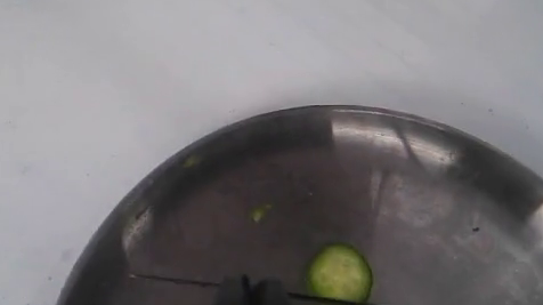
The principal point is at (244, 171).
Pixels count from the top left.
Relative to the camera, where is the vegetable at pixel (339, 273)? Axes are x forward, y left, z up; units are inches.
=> 9.3, -1.6, -1.7
